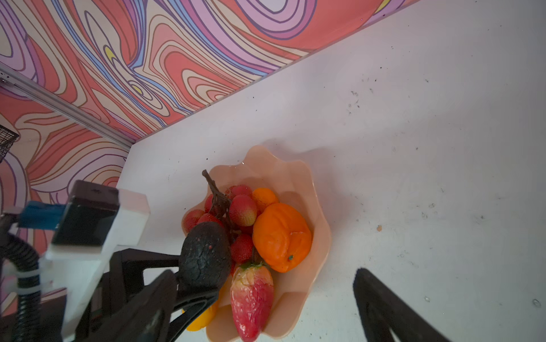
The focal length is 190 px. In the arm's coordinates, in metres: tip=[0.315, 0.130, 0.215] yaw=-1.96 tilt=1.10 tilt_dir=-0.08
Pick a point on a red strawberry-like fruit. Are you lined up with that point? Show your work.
Red strawberry-like fruit: at (251, 291)
Spot straight below the gripper: (339, 287)
Gap right in the picture ≈ -0.081 m
Gap up in the picture ≈ -0.003 m
Picture right, in the arm's axes = (cos(yaw), sin(yaw)) = (cos(-1.96), sin(-1.96)) = (-0.379, -0.925)
Picture up, in the arm's axes = (-sin(yaw), cos(yaw)) = (0.925, -0.379)
Move = gap right · picture right + gap up · picture up = -0.081 · (-0.379, -0.925) + (-0.003) · (0.925, -0.379) = (0.028, 0.076) m
Target = tip + move = (0.315, 0.130) + (0.028, 0.076) = (0.343, 0.206) m
Distance to move = √(0.028² + 0.076²) = 0.081 m
Lined up (within 0.02 m)? 0.081 ≥ 0.02, so no
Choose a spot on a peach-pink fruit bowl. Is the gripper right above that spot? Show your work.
Peach-pink fruit bowl: at (262, 171)
Spot straight below the gripper: (339, 287)
Gap right in the picture ≈ -0.088 m
Gap up in the picture ≈ 0.165 m
Picture right, in the arm's axes = (cos(yaw), sin(yaw)) = (cos(-1.96), sin(-1.96)) = (-0.379, -0.925)
Picture up, in the arm's axes = (-sin(yaw), cos(yaw)) = (0.925, -0.379)
Move = gap right · picture right + gap up · picture up = -0.088 · (-0.379, -0.925) + 0.165 · (0.925, -0.379) = (0.186, 0.019) m
Target = tip + move = (0.315, 0.130) + (0.186, 0.019) = (0.501, 0.149) m
Distance to move = √(0.186² + 0.019²) = 0.187 m
Lined up (within 0.02 m)? 0.187 ≥ 0.02, so no
